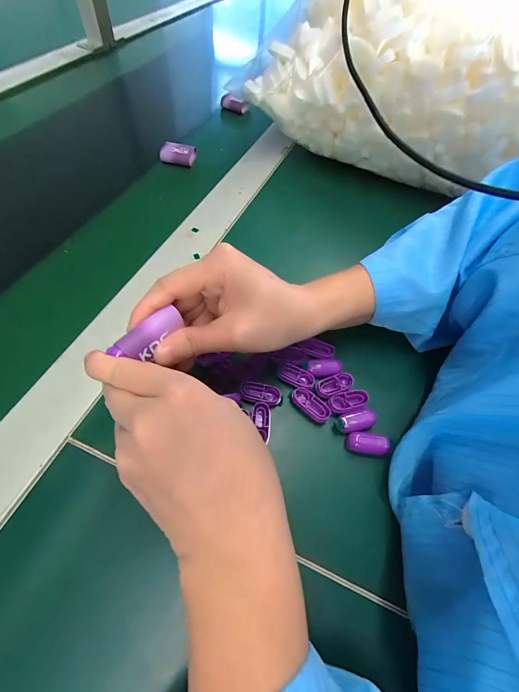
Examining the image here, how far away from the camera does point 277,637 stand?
0.121 metres

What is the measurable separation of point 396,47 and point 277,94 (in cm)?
12.8

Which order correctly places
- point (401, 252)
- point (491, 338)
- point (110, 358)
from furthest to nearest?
1. point (401, 252)
2. point (491, 338)
3. point (110, 358)

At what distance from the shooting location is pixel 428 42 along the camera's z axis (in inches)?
11.89

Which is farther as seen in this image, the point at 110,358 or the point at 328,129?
the point at 328,129

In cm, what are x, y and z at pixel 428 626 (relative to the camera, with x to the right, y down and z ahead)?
(8.7, 14.6, 16.4)

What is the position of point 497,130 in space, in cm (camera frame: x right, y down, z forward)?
(23.9, -21.8, 31.9)

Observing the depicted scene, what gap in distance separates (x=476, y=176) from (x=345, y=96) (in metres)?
0.175

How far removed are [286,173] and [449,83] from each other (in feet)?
0.615

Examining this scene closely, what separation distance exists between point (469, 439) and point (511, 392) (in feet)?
0.119

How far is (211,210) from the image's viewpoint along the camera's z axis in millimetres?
374

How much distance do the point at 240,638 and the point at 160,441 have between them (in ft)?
0.268

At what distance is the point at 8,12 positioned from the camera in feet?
2.785

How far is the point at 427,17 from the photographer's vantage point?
294 mm

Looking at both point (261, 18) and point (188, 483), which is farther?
point (261, 18)

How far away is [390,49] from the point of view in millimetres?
314

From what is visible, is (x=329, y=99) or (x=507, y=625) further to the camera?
(x=329, y=99)

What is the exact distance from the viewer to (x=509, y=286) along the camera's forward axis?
21.4cm

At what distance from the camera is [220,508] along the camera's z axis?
0.139 meters

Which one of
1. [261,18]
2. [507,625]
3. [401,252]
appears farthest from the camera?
[261,18]

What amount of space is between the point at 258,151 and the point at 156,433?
17.87 inches

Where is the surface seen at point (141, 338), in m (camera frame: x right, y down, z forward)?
(-0.070, -0.005, 0.182)

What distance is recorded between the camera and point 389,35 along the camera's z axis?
1.008 ft
